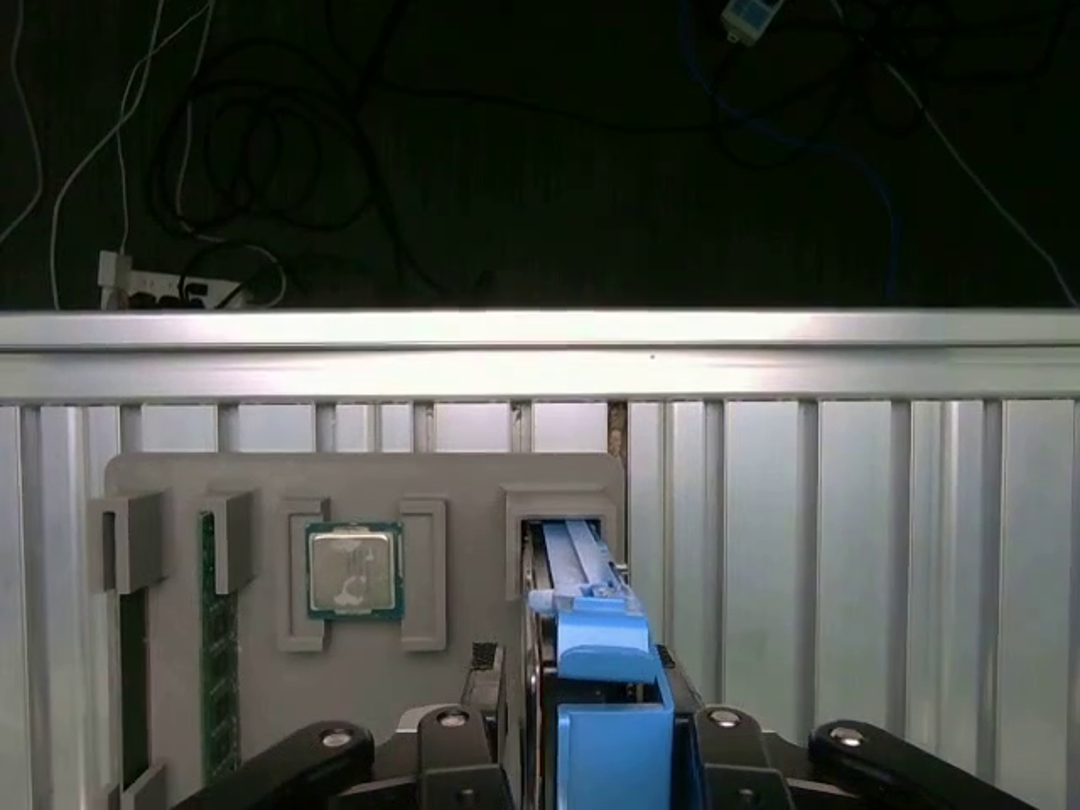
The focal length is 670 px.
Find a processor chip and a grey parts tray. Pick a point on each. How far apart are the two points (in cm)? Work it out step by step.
Processor chip: at (355, 557), depth ≈ 25.4 cm
Grey parts tray: at (459, 505), depth ≈ 26.5 cm
Gap across the image ≈ 4.3 cm
Depth gap = 26.5 − 25.4 = 1.1 cm
Distance = √(gap across the image² + depth gap²) = √(4.3² + 1.1²) = 4.4 cm
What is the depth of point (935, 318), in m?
0.278
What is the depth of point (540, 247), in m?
1.110
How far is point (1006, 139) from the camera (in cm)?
112.8
